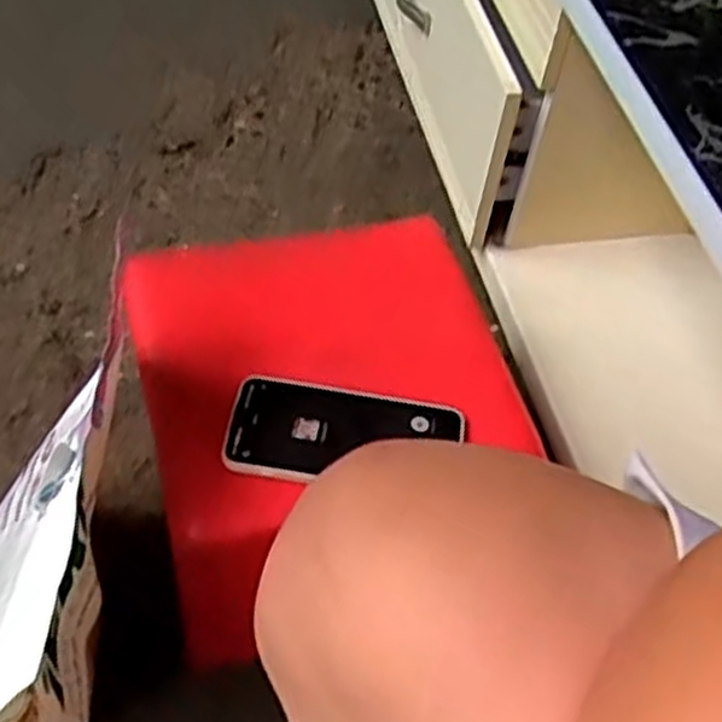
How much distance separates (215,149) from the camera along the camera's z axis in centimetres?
124.7

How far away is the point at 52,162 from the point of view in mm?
1222

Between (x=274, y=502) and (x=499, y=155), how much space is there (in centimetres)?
46.4

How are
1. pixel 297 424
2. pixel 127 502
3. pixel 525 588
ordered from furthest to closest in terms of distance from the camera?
pixel 127 502
pixel 297 424
pixel 525 588

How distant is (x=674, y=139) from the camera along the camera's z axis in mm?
591

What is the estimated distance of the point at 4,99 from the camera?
1.355 m

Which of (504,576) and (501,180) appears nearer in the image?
(504,576)

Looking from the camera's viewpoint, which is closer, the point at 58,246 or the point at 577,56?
the point at 577,56

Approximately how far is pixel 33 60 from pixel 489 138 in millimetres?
775

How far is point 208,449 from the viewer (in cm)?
63.7

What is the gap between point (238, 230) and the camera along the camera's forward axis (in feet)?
3.897

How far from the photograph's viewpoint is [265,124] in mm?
1290

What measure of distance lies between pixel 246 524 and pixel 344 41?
102.0 centimetres

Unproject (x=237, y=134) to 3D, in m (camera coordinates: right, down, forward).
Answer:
(-0.171, -0.313, 1.274)

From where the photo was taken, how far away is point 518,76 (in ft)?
2.819

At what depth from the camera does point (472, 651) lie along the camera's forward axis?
0.275m

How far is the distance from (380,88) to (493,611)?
1185 mm

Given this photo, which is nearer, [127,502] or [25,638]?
[25,638]

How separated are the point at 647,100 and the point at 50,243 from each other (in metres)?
0.771

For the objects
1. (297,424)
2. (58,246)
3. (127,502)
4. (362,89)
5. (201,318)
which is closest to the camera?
(297,424)

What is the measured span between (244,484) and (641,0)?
0.460 m

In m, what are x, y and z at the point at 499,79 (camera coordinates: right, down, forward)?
(0.129, -0.263, 0.855)

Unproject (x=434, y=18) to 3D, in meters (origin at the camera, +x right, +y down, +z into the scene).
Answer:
(0.081, -0.376, 1.013)
